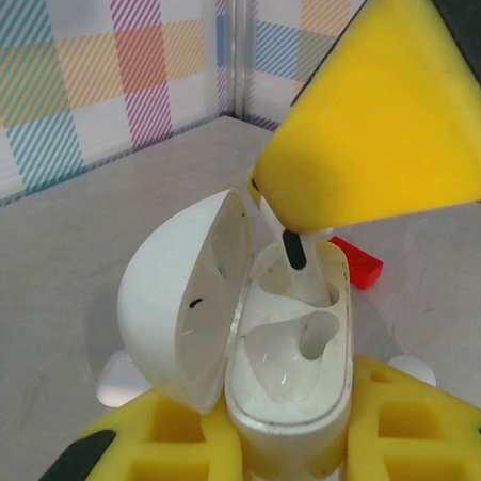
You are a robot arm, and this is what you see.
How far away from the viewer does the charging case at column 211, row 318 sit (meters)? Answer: 0.069 m.
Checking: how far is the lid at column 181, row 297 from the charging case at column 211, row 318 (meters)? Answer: 0.012 m.
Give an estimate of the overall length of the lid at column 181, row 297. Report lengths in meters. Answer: 0.033 m.
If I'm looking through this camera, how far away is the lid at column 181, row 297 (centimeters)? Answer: 5.9 cm.
